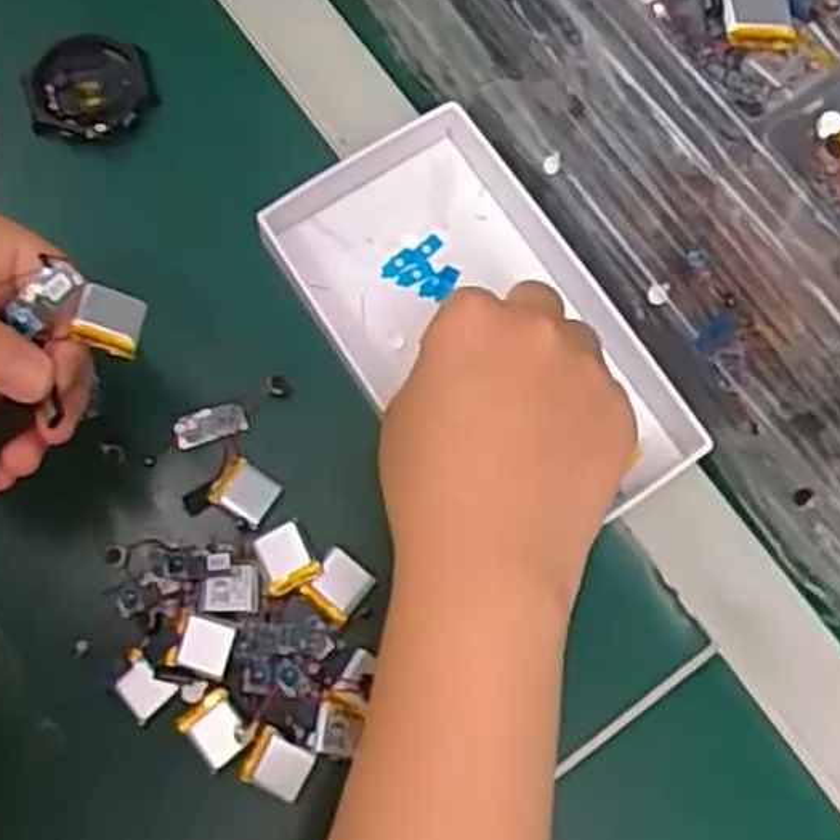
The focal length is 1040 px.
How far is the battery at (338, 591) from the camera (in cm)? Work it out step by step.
Endpoints: (357, 562), (319, 612)
Actual size ~ 2.4 cm
Size in pixels = sqrt((357 - 319)**2 + (612 - 562)**2) = 63 px
Depth = focal length * actual size / size in pixels = 1040 * 2.4 / 63 = 39.6 cm
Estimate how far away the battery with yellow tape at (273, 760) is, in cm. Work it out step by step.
Endpoints: (247, 751), (306, 782)
Actual size ~ 2.4 cm
Size in pixels = sqrt((306 - 247)**2 + (782 - 751)**2) = 67 px
Depth = focal length * actual size / size in pixels = 1040 * 2.4 / 67 = 37.3 cm
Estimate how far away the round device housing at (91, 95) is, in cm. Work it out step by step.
Endpoints: (24, 88), (155, 88)
Actual size ~ 5.7 cm
Size in pixels = 155 - 24 = 131 px
Depth = focal length * actual size / size in pixels = 1040 * 5.7 / 131 = 45.3 cm
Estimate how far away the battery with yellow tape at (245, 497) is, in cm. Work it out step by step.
Endpoints: (220, 474), (270, 512)
Actual size ~ 2.4 cm
Size in pixels = sqrt((270 - 220)**2 + (512 - 474)**2) = 63 px
Depth = focal length * actual size / size in pixels = 1040 * 2.4 / 63 = 39.6 cm
